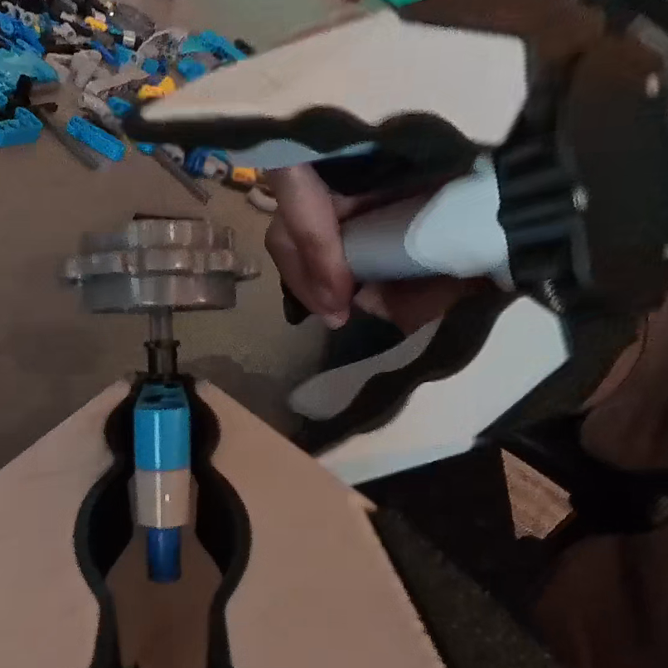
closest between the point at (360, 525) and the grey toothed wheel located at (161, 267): point at (360, 525)
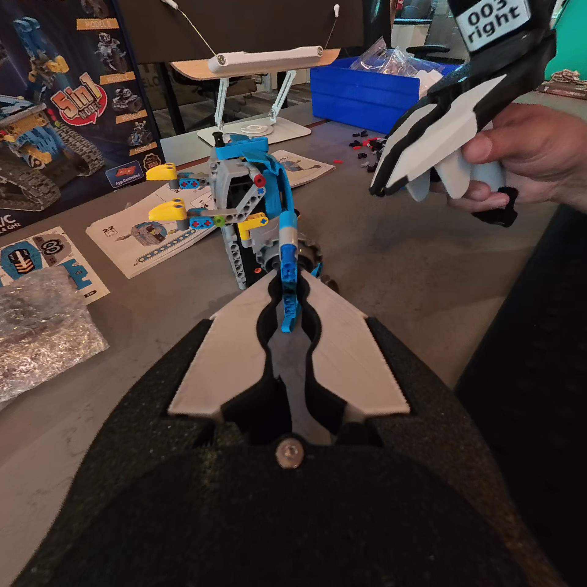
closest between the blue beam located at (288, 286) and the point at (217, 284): blue beam located at (288, 286)
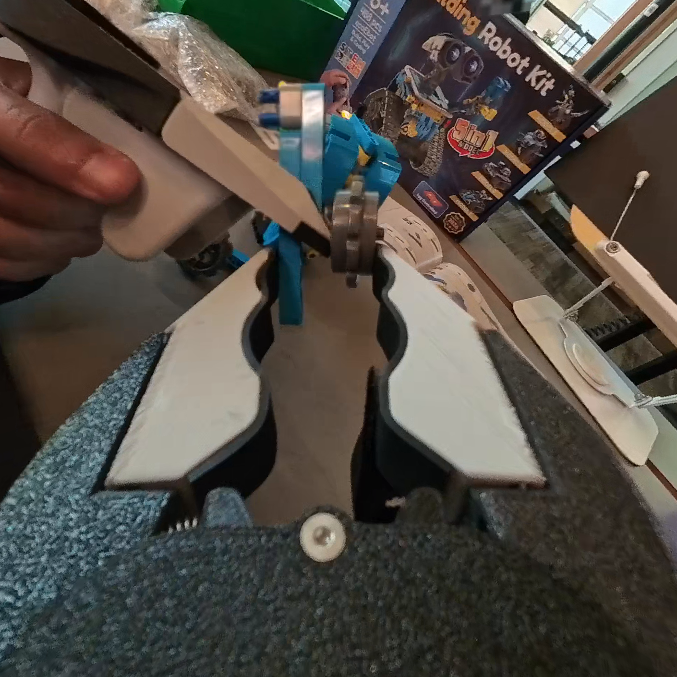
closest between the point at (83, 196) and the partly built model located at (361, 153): point at (83, 196)
